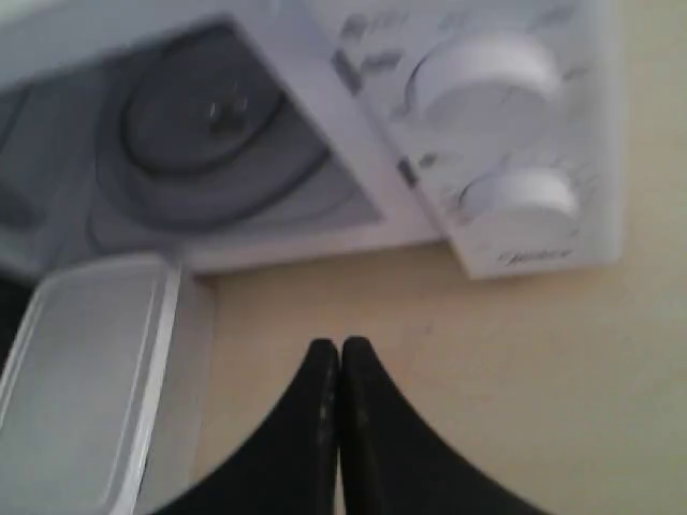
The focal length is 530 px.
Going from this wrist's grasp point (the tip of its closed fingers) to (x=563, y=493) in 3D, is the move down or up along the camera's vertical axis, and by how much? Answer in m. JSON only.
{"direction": "down", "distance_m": 0.095}

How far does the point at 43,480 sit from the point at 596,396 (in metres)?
0.302

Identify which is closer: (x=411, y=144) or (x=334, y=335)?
(x=411, y=144)

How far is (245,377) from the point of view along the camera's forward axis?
37.2 centimetres

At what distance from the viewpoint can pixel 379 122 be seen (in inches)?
8.02

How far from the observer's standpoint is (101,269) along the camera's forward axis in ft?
1.206

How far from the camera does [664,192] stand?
31.8 centimetres

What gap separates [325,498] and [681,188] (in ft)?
1.078

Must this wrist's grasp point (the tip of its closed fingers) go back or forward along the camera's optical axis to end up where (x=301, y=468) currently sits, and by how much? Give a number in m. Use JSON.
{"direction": "back", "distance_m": 0.051}

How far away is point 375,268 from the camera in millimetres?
371

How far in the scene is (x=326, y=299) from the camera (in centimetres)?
37.5

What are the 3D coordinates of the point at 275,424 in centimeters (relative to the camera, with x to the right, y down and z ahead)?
(-1.0, 2.9, 8.1)

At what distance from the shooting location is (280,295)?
1.292 feet

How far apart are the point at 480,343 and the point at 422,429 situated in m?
0.249

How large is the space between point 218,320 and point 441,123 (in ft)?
0.913

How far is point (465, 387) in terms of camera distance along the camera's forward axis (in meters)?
0.307

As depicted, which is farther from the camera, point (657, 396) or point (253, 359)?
point (253, 359)

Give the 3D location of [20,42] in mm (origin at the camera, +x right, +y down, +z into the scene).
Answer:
(-112, -68, 187)

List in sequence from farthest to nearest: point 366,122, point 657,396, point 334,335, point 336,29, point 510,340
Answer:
point 334,335, point 510,340, point 657,396, point 366,122, point 336,29

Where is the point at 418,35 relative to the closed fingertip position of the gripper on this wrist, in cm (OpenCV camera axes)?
(2.4, -9.4, 4.4)

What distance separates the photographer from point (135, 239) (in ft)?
1.200

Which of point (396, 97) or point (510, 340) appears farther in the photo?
point (510, 340)

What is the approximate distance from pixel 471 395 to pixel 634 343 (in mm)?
90

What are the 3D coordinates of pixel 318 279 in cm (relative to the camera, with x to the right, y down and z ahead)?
(-1.7, 3.2, 38.7)

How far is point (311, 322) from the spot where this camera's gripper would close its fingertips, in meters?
0.253

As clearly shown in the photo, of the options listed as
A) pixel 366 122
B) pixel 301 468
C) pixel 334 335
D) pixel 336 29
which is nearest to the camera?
pixel 301 468

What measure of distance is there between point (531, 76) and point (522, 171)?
0.061 metres
